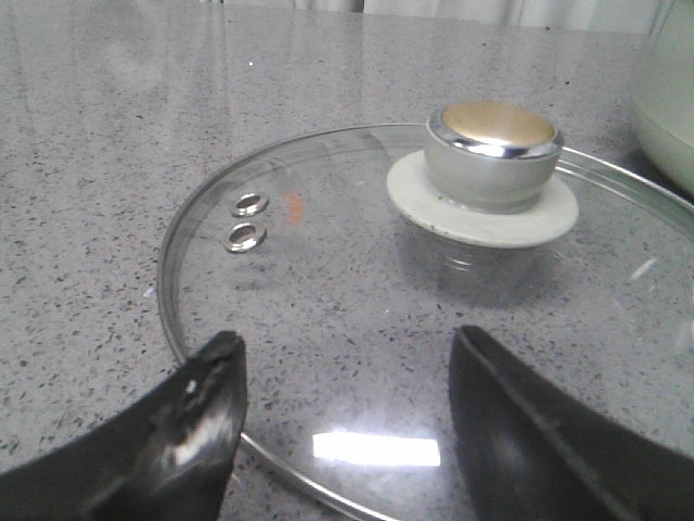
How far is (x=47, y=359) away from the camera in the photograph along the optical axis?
0.557 ft

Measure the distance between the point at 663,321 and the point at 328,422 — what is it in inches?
5.35

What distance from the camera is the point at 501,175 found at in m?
0.179

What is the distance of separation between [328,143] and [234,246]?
116 millimetres

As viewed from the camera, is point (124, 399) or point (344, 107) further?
point (344, 107)

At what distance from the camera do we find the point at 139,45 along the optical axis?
1.486 feet

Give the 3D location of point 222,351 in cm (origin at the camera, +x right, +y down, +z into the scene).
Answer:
(-2.3, 2.1, 10.1)

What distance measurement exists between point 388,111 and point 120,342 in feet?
0.813

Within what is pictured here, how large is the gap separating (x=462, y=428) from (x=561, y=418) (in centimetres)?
3.5

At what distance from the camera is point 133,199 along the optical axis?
9.91 inches

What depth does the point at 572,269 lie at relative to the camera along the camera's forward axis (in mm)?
229

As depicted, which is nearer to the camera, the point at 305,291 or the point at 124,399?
the point at 124,399

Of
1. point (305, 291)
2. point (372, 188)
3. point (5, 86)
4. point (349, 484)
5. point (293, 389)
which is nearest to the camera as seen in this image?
point (349, 484)

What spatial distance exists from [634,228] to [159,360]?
0.726ft

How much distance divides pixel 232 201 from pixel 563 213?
14.7 centimetres

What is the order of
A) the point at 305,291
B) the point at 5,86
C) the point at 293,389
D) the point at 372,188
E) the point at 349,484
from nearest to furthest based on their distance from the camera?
the point at 349,484, the point at 293,389, the point at 305,291, the point at 372,188, the point at 5,86

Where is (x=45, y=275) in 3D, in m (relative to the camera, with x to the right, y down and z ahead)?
(-0.114, 0.014, 0.203)

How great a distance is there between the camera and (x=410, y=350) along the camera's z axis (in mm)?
184

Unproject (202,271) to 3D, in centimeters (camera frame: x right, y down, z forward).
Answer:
(-5.7, 1.3, 21.1)

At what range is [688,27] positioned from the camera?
25.0 cm

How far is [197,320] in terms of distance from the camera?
0.188 metres

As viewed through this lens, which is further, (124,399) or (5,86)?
(5,86)

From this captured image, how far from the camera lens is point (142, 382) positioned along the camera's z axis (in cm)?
16.5
